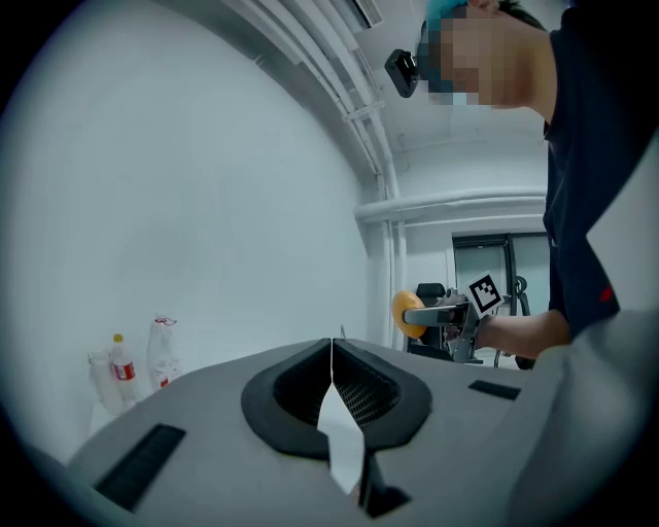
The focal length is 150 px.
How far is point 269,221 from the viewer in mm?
800

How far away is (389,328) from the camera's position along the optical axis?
1.751 metres

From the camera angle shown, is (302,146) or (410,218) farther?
(410,218)

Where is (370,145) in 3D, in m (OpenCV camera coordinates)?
(0.467, -1.392, 1.583)

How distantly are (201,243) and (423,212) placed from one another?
1.982 metres

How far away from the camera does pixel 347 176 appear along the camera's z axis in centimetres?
177.9

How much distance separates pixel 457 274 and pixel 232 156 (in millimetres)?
2684

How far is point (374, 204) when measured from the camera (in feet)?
5.810

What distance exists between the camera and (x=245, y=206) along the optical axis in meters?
0.674

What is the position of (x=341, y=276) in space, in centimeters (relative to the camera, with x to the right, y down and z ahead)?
(9.7, 14.4, 147.4)

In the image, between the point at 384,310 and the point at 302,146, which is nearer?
the point at 302,146

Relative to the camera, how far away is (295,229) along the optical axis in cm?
97.6

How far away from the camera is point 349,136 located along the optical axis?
187.0 cm

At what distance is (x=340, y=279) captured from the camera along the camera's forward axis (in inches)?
57.03

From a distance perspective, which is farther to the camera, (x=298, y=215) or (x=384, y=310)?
(x=384, y=310)

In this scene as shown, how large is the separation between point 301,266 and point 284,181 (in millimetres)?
561

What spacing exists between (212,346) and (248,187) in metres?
0.738

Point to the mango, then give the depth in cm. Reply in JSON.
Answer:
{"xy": [400, 310], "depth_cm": 30.5}
